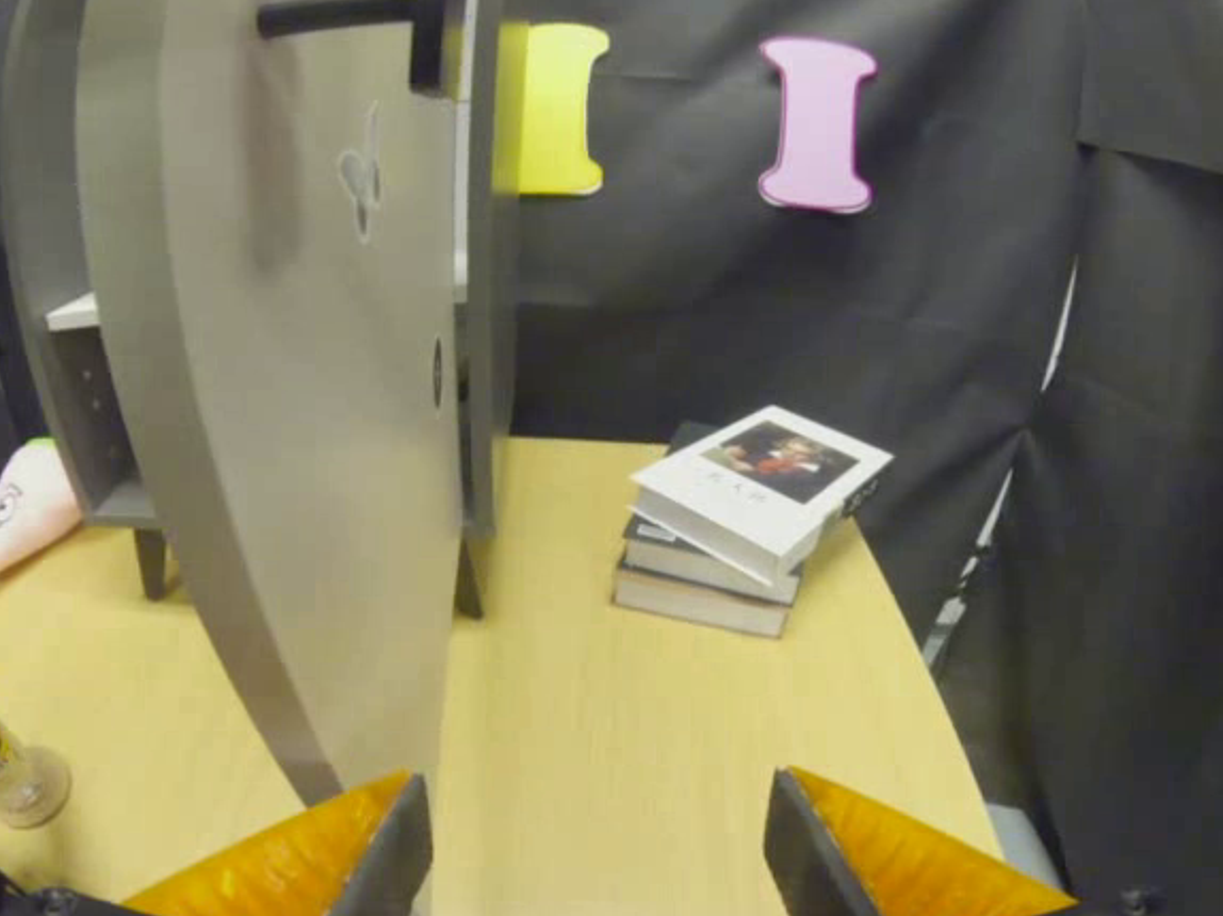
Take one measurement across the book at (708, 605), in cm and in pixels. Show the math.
Physical size ≈ 15.7 cm
Opposite edges: (614, 582), (783, 625)
Size in the image = sqrt((783 - 614)^2 + (625 - 582)^2) = 174 px
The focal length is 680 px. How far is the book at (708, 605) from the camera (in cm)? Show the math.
Distance from the camera = focal length * physical size / size in the image = 680 * 15.7 / 174 = 61.4 cm
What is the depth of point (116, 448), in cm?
43.2
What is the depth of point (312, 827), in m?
0.117
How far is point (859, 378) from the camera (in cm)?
87.8
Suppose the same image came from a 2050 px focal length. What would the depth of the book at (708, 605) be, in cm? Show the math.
Distance from the camera = focal length * physical size / size in the image = 2050 * 15.7 / 174 = 185.0 cm
